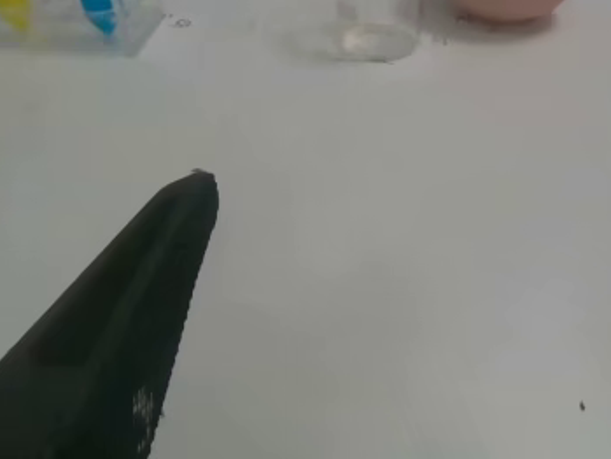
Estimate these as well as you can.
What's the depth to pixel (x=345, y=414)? 0.238 m
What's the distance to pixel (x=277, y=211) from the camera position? 0.334 m
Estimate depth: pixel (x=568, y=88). 0.422 m
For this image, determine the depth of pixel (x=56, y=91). 0.446 m
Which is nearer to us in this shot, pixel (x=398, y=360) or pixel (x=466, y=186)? pixel (x=398, y=360)
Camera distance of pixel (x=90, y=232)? 0.331 m
